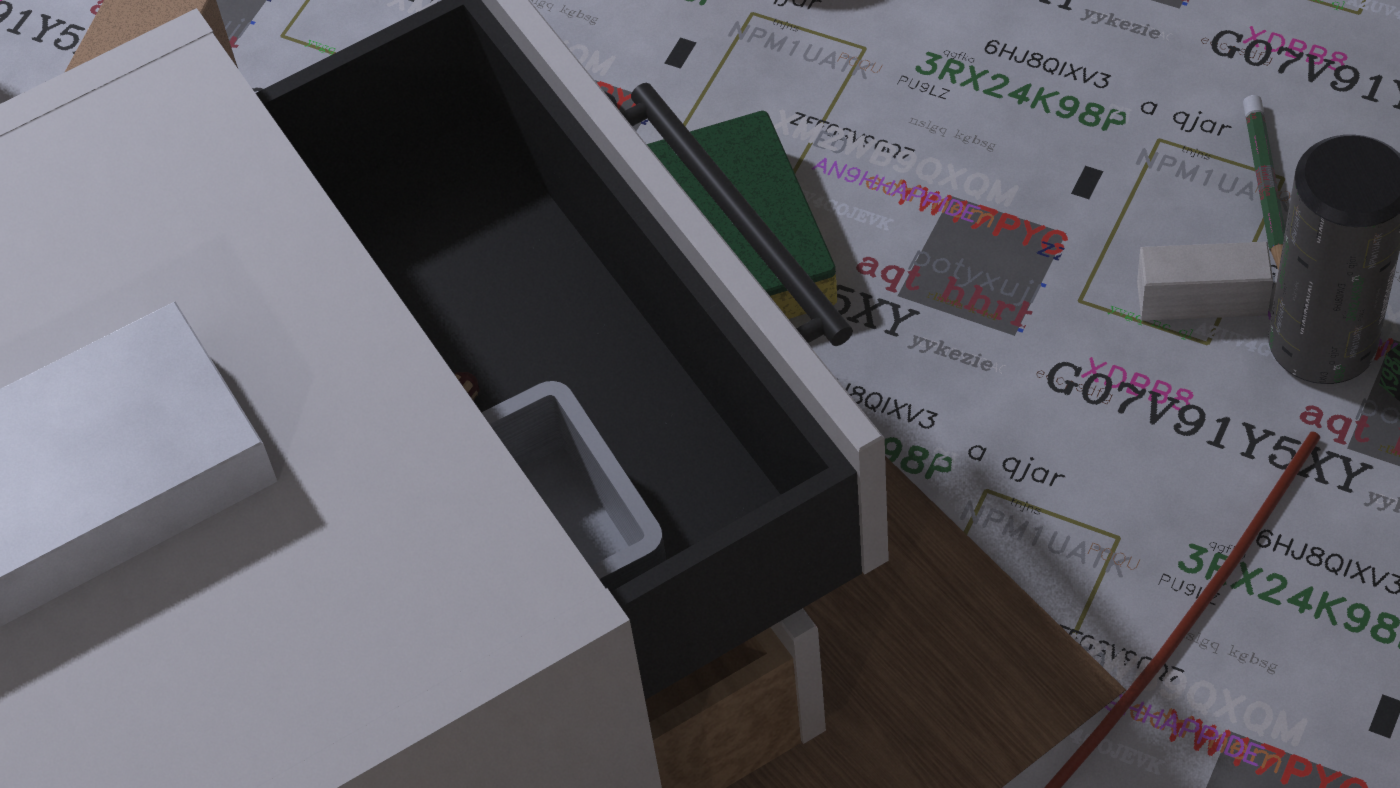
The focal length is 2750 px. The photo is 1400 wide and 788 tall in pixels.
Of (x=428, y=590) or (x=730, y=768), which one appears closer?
(x=428, y=590)

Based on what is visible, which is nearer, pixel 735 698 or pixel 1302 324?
pixel 735 698

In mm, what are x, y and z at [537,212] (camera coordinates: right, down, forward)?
(-75, -84, 1268)

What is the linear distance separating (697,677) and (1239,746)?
0.808 feet

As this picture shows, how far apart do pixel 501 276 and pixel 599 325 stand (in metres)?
0.054

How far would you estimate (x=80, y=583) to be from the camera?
1.039 m

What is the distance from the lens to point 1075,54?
58.06 inches

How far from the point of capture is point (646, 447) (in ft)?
3.908

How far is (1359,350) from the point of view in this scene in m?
1.321

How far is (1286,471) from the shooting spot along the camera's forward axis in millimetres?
1312

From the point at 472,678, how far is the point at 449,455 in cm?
9.9

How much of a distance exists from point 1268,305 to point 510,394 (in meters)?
0.397

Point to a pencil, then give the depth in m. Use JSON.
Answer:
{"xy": [1265, 175], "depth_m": 1.408}

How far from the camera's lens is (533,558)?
1.032 m

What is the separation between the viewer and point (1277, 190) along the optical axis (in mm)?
1406

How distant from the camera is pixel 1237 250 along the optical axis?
4.448ft

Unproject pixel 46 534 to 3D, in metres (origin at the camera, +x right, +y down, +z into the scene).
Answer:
(-0.242, 0.052, 1.021)

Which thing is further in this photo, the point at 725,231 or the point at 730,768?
the point at 725,231
